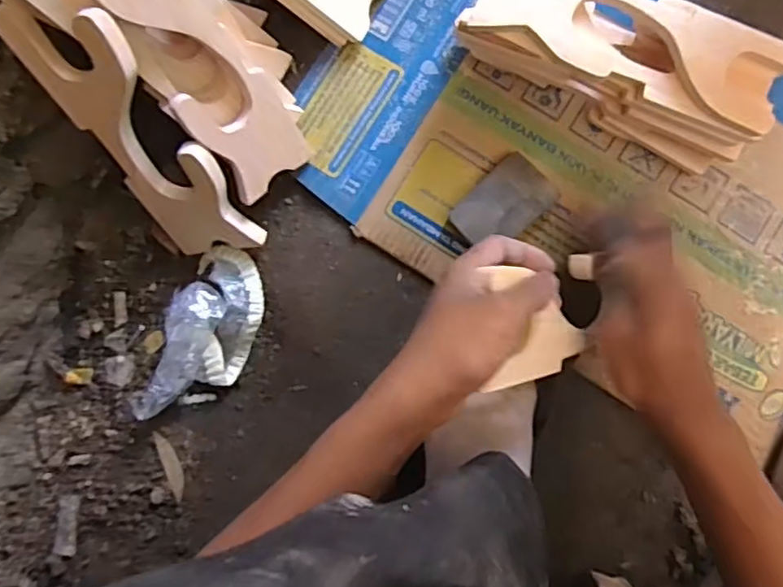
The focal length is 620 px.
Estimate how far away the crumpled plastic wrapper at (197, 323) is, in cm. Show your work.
Edges: (223, 246), (151, 418)
Real span ~ 15.7 cm
Span in the image = sqrt((223 - 151)**2 + (418 - 246)**2) = 186 px
Distance from the camera = focal length * real span / span in the image = 620 * 15.7 / 186 = 52.3 cm
